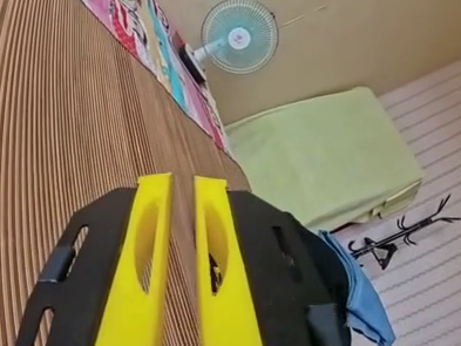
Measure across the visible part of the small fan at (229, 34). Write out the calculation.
Physical size ≈ 36.2 cm
Opposite edges: (201, 29), (277, 43)
Apparent size = √((277 - 201)² + (43 - 29)²) = 77 px
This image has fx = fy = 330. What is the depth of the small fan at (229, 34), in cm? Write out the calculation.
Depth = focal length × physical size / apparent size = 330 × 36.2 / 77 = 155.1 cm
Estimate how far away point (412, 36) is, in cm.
199.6
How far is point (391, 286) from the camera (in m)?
2.08
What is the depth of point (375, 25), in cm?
186.3
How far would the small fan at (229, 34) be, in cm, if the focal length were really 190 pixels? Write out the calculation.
Depth = focal length × physical size / apparent size = 190 × 36.2 / 77 = 89.3 cm
